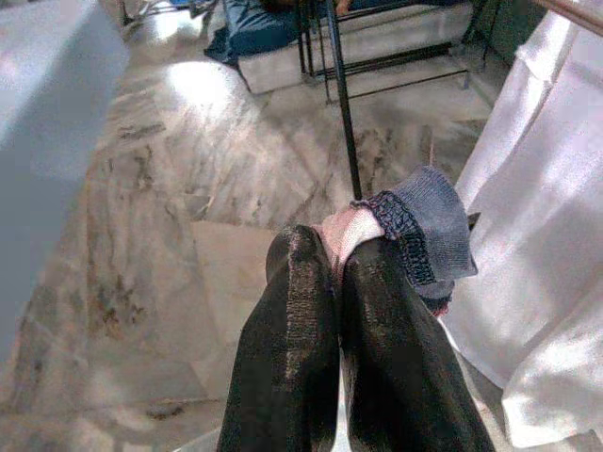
What's the distance from my viewpoint to the blue knit cuff at (x=418, y=226) in centimetres?
Answer:
~8.4 cm
What's the distance from my viewpoint to the spot at (x=178, y=142) in centimetres?
Answer:
~123.4 cm
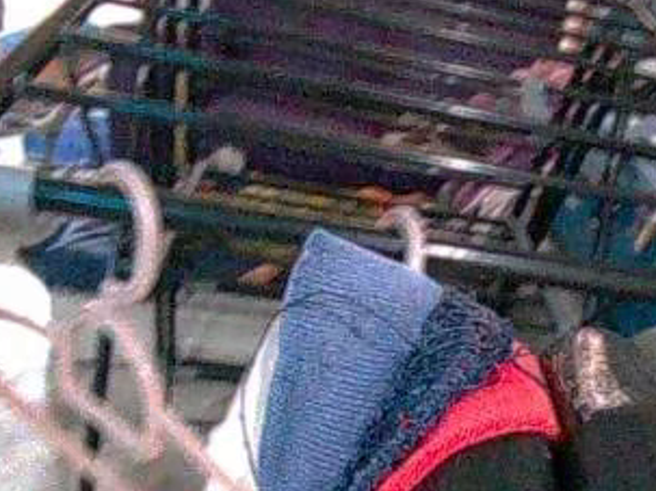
What's the distance from my viewpoint to the spot at (x=356, y=275) in centimetres?
Answer:
~8.9 cm
What's the distance from my viewpoint to the spot at (x=44, y=35) in centimetres?
Answer:
~61.4 cm
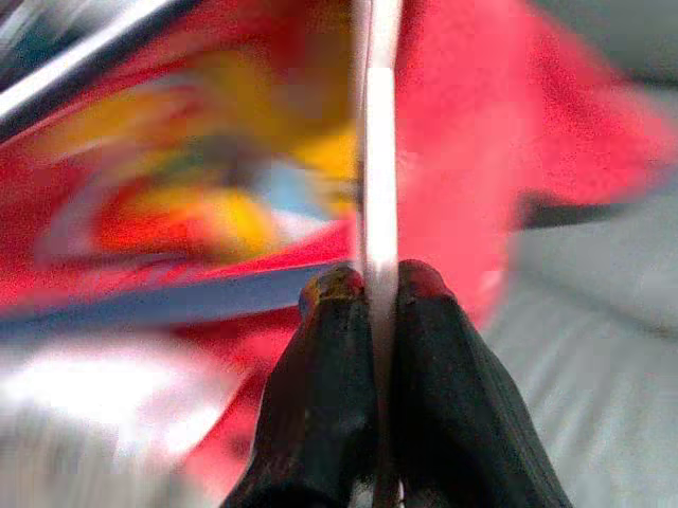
What's the distance from my viewpoint to the spot at (x=584, y=481) in centimetres?
Answer:
~33.9 cm
What's the distance from my viewpoint to the spot at (x=662, y=381) in centimetres?
Answer:
~35.6 cm
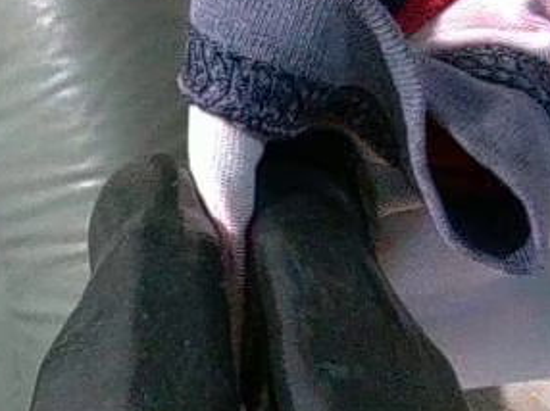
What's the distance from my viewpoint to the spot at (x=212, y=252) in centimetres?
Answer:
~7.1 cm
What's the distance from my viewpoint to the spot at (x=150, y=141) in centimetres?
Answer:
~60.5 cm
